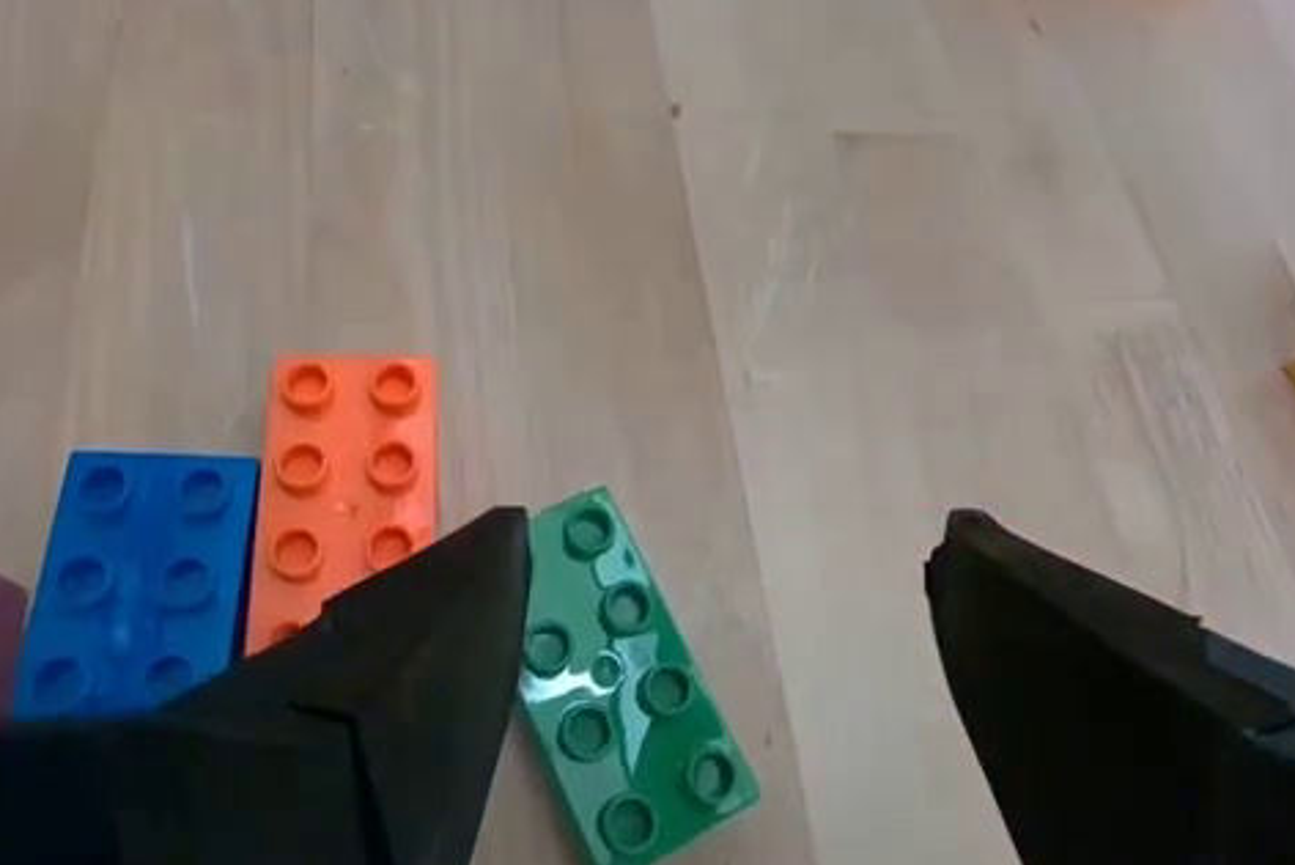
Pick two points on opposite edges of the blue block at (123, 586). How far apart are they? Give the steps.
Real span ≈ 3.2 cm
Edge pixels: (42, 578), (243, 599)
Span in pixels = √((243 − 42)² + (599 − 578)²) = 202 px
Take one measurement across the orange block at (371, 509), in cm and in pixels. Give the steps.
Real span ≈ 3.1 cm
Edge pixels: (260, 499), (435, 515)
Span in pixels = √((435 − 260)² + (515 − 499)²) = 176 px
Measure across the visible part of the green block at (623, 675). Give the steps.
Real span ≈ 3.1 cm
Edge pixels: (531, 722), (685, 644)
Span in pixels = √((685 − 531)² + (722 − 644)²) = 173 px
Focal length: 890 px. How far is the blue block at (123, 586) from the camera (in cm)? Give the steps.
Depth = focal length × real span ÷ span in pixels = 890 × 3.2 ÷ 202 = 14.1 cm
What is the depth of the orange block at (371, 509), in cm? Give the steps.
Depth = focal length × real span ÷ span in pixels = 890 × 3.1 ÷ 176 = 15.7 cm
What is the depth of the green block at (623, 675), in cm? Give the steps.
Depth = focal length × real span ÷ span in pixels = 890 × 3.1 ÷ 173 = 15.9 cm
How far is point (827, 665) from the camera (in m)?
0.188
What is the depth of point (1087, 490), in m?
0.221
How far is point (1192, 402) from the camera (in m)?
0.239
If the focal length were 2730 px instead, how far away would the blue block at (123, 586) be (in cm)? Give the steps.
Depth = focal length × real span ÷ span in pixels = 2730 × 3.2 ÷ 202 = 43.2 cm
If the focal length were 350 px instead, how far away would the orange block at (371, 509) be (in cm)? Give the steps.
Depth = focal length × real span ÷ span in pixels = 350 × 3.1 ÷ 176 = 6.2 cm
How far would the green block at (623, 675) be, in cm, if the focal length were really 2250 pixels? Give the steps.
Depth = focal length × real span ÷ span in pixels = 2250 × 3.1 ÷ 173 = 40.3 cm
